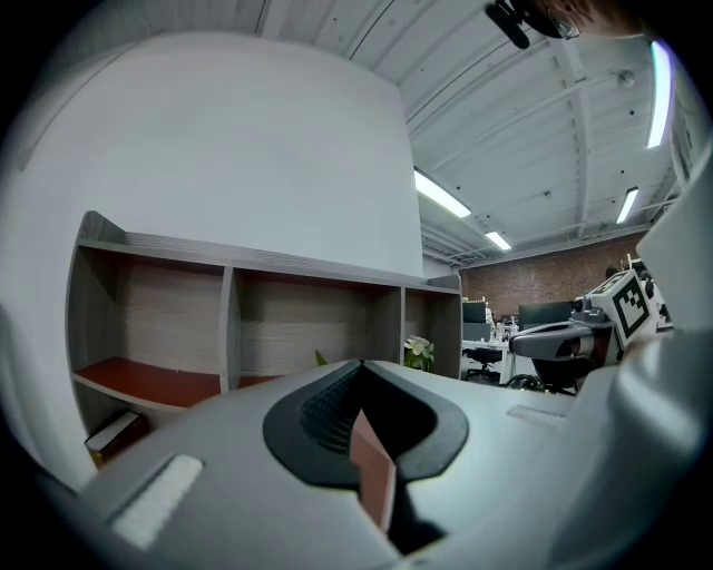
- How far away from the viewer does point (x=298, y=278) sit, in inches?
= 11
- Say the depth of point (x=469, y=247). Measure in inches.
= 153
- Identify the one closer to the camera: point (x=273, y=313) or point (x=316, y=224).
= point (x=273, y=313)
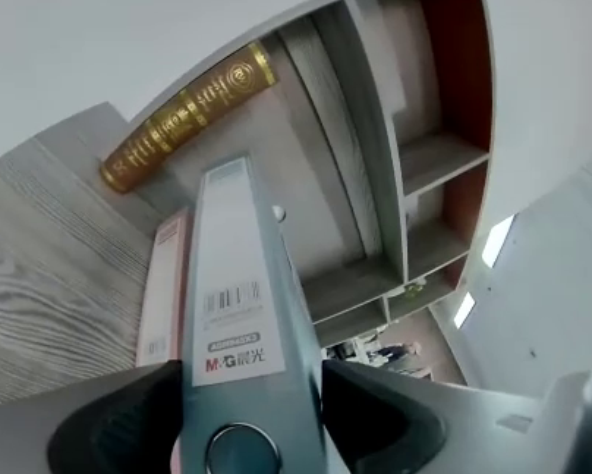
- How far away from the viewer does point (x=298, y=87) sit, in inches?
= 13
- Say the depth of the gold roll near (x=191, y=116). Measure in inches.
= 7
- Identify the one closer to the camera: point (x=265, y=162) or the white spine sticker near (x=235, y=316).
= white spine sticker near (x=235, y=316)
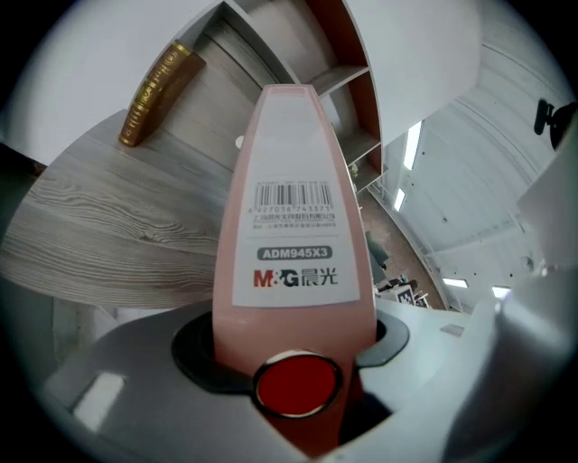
- How far away from the viewer does point (x=187, y=159) sit, in inches?
= 12
- Say the depth of point (x=316, y=162). Measure in inches.
= 3
- Identify the one closer to the camera: point (x=235, y=268) or point (x=394, y=250).
= point (x=235, y=268)
